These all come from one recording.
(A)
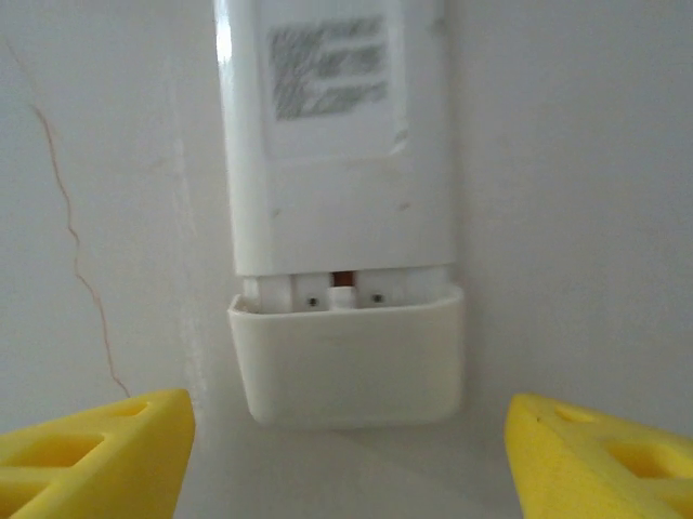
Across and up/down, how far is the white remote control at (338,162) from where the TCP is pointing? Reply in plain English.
Move 0.3 centimeters left and 4.9 centimeters up.
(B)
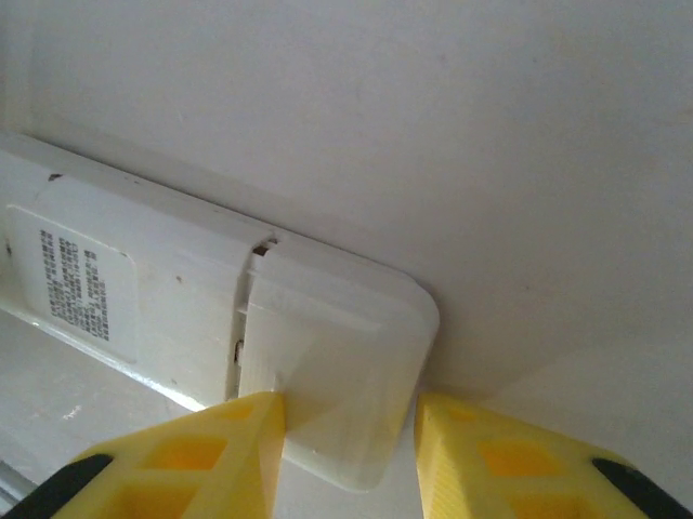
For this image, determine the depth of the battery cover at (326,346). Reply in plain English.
About 8.2 centimeters.
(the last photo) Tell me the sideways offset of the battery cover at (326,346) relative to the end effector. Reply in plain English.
0.5 centimeters left to line up with the battery cover at (326,346).
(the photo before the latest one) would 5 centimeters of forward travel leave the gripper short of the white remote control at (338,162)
nope
